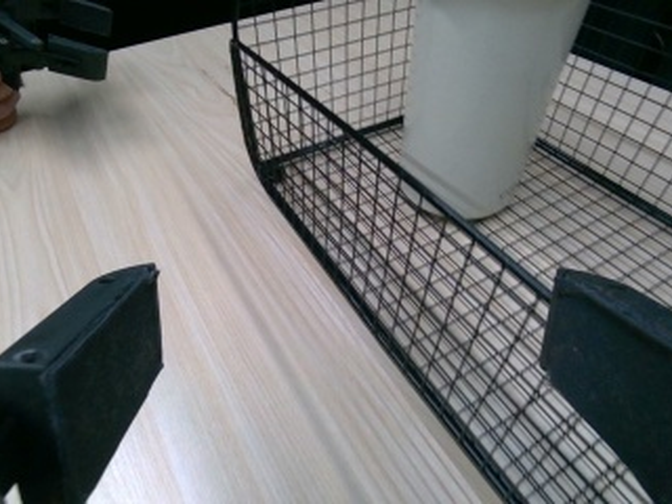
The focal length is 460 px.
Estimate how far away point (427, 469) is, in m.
0.19
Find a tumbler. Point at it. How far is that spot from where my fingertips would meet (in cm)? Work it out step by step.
Where the fingertips would meet: at (341, 286), depth ≈ 11.2 cm
Tumbler: at (492, 95), depth ≈ 22.5 cm
Forward = object depth - fingertip depth = 22.5 - 11.2 = 11.3 cm
Right of the fingertips ≈ 8.4 cm
Down from the fingertips ≈ -8.7 cm
Distance = sqrt(forward^2 + right^2 + down^2) = sqrt(11.3^2 + 8.4^2 + (-8.7)^2) = 16.6 cm
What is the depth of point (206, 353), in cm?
23.6
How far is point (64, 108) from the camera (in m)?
0.42
